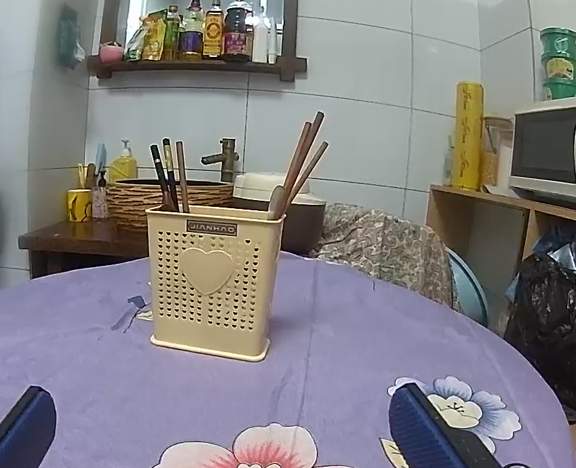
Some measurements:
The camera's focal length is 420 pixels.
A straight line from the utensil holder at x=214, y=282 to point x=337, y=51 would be 1231 mm long.
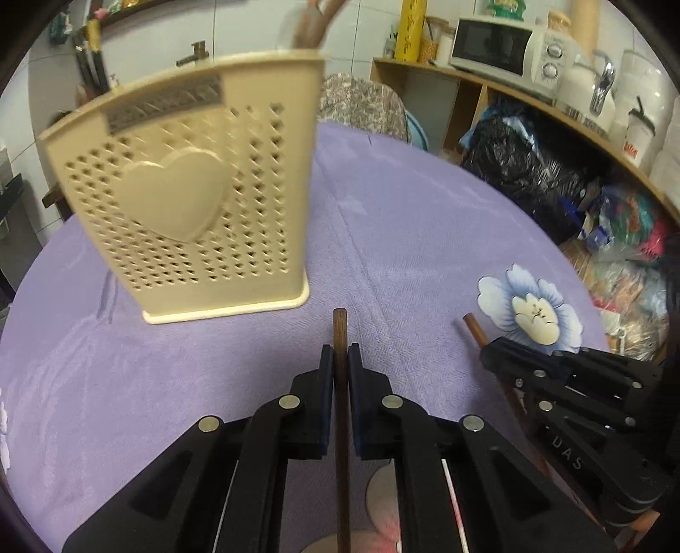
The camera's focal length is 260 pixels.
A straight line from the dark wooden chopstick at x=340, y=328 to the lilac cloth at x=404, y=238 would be 140 mm long.
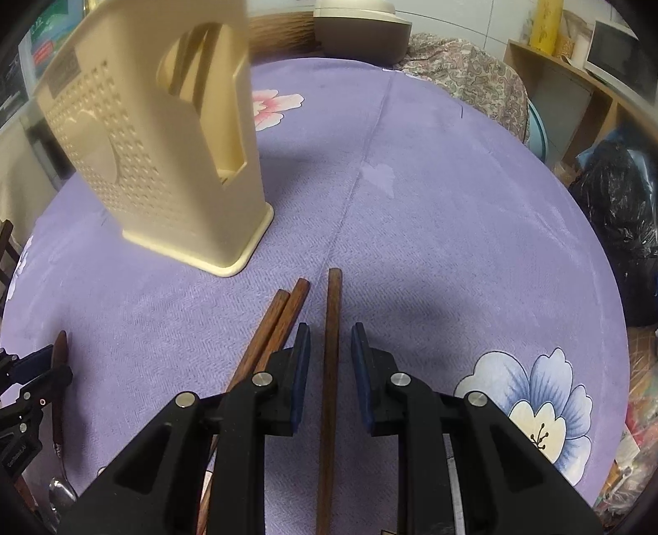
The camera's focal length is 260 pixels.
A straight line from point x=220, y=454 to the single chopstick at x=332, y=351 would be 82 mm long.
